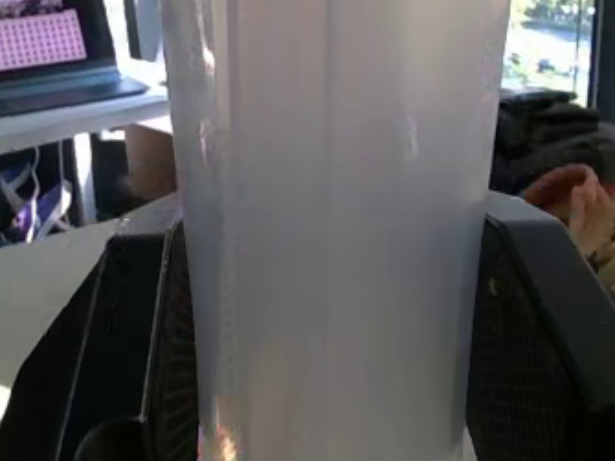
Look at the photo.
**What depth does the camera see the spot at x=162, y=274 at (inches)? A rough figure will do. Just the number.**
3

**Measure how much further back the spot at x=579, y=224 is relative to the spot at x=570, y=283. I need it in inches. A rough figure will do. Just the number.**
17

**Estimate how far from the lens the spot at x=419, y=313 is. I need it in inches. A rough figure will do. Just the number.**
3

